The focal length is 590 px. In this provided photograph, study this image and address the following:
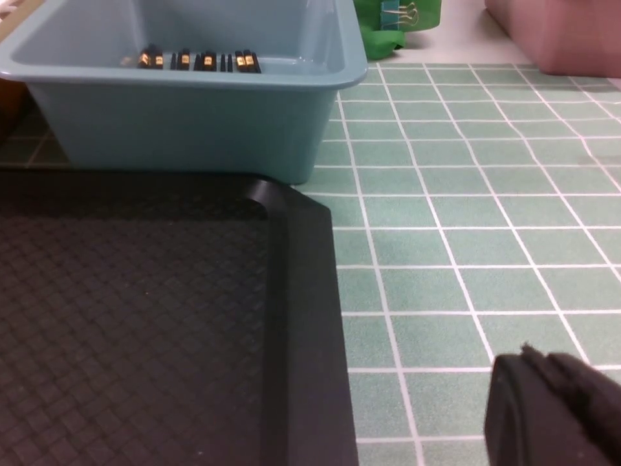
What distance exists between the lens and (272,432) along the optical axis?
24.7 centimetres

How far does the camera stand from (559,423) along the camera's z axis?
8.8 cm

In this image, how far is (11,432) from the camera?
0.812 feet

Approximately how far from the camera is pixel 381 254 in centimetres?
35.3

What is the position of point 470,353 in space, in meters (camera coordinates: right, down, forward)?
(0.081, 0.061, 0.294)

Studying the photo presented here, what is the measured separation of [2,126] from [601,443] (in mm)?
445

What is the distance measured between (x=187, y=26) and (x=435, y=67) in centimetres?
24.9

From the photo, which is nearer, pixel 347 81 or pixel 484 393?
pixel 484 393

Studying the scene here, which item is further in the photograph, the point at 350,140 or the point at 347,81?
the point at 350,140

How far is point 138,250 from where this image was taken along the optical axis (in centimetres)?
34.4

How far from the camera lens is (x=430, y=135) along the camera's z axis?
475 mm

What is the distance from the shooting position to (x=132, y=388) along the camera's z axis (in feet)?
0.874

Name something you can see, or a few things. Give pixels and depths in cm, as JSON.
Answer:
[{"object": "pink tub", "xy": [605, 32], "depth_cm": 54.6}, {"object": "blue table", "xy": [508, 246], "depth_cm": 36.4}]

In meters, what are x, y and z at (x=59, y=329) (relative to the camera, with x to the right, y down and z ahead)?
(-0.125, 0.048, 0.295)

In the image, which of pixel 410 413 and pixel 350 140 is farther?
pixel 350 140

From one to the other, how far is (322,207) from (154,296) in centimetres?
10.5

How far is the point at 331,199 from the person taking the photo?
15.71 inches

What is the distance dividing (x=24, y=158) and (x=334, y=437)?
321mm
